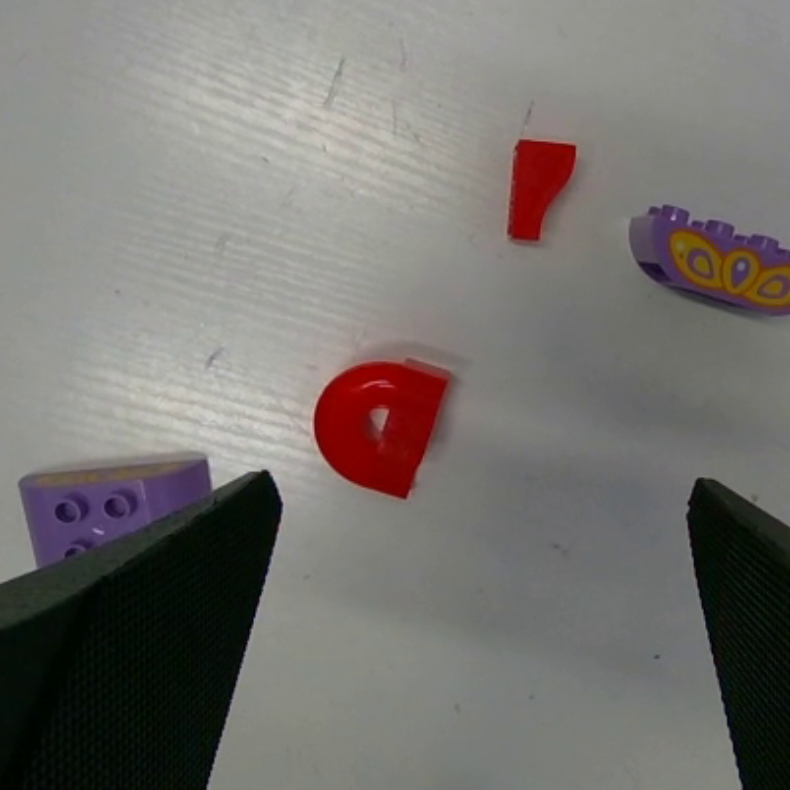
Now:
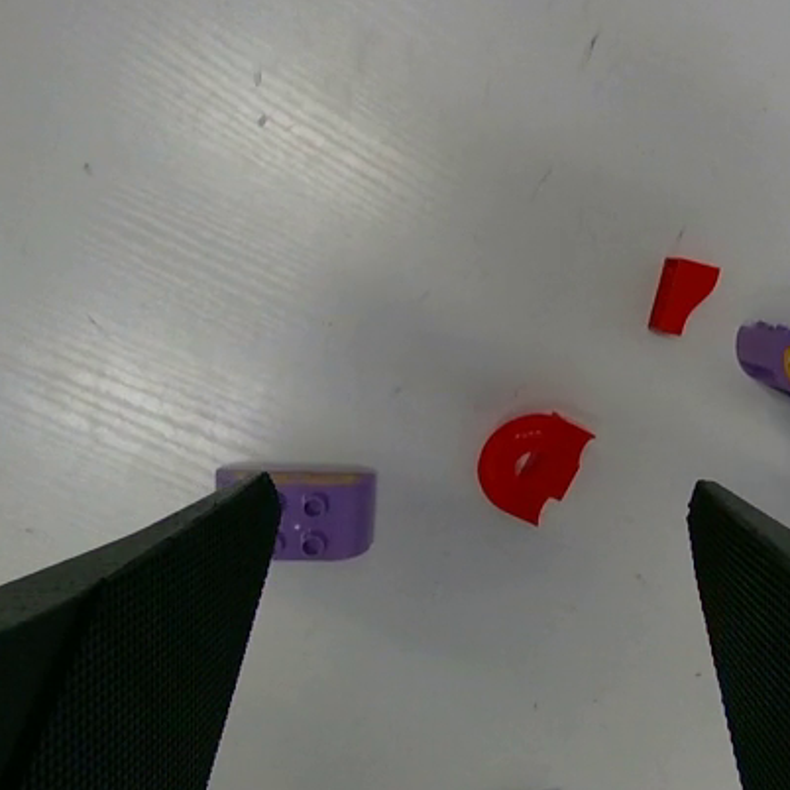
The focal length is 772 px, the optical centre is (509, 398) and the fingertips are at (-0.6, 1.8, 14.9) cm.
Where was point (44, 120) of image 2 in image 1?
out of view
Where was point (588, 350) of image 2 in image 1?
[435, 276]
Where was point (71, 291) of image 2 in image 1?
out of view
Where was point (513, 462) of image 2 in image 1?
[362, 424]
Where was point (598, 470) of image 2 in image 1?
[470, 421]
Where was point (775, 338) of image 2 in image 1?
[662, 224]
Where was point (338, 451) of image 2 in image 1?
[152, 437]
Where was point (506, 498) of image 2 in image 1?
[358, 468]
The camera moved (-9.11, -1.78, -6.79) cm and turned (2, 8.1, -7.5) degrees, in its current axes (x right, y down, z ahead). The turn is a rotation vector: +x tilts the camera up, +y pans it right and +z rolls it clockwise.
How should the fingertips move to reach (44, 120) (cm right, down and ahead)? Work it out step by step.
Match in image 1: out of view, so can't triangulate
Depth ≈ 27.3 cm
Right of the camera ≈ -16.7 cm
Down from the camera ≈ -9.9 cm
From the fingertips = (right, down, depth) - fingertips = (-16.7, -9.9, 27.3) - (-0.6, 1.8, 14.9) = (-16.1, -11.7, 12.4) cm
Is that point where the fingertips would close? no
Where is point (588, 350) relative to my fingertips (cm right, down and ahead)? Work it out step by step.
Match in image 1: (435, 276)
Lens distortion: small
With the camera's turn undone = (435, 276) rotated by (-2, -8.1, 7.5) degrees = (339, 285)
Parallax in x = 339 - 588 = -249 px
Pixels from centre = 339 - 509 = -170 px
Depth = (focal length × move right - pixels from centre × move ahead) / parallax = (772 × (-9.11) - (-170) × (-6.79)) / (-249) = (-7032.92 - 1154.3) / (-249) = -8187.22 / (-249) = 32.9 cm
Right of the camera = (x - centre x) × depth / focal length = (588 - 509) × 32.9 / 772 = 3.4 cm
Down from the camera = (y - centre y) × depth / focal length = (350 - 398) × 32.9 / 772 = -2.0 cm
From the fingertips = (right, down, depth) - fingertips = (3.4, -2.0, 32.9) - (-0.6, 1.8, 14.9) = (4.0, -3.8, 18.0) cm
Is that point where the fingertips would close? no
